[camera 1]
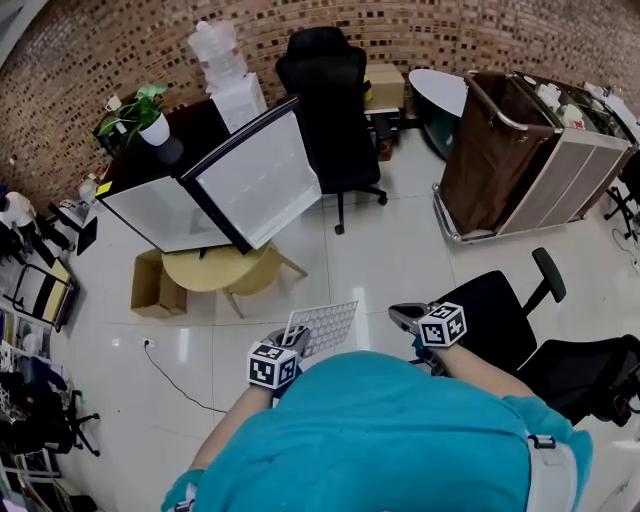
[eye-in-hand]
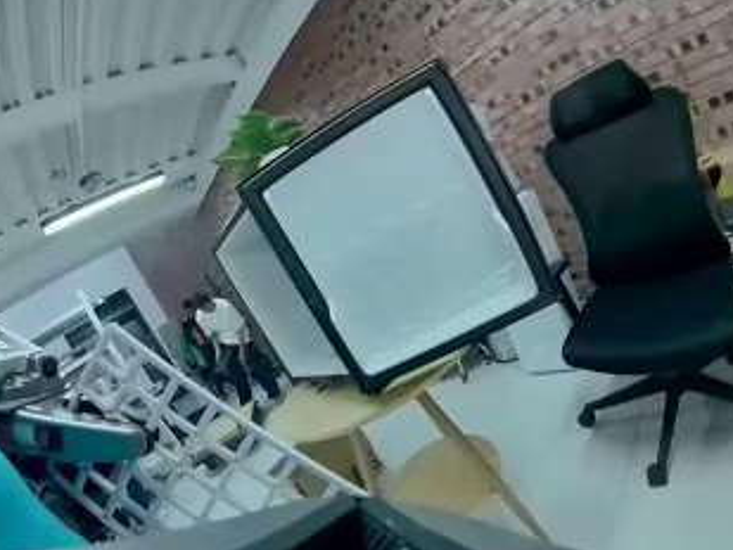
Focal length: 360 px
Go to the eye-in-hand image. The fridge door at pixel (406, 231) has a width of 15.5 inches.
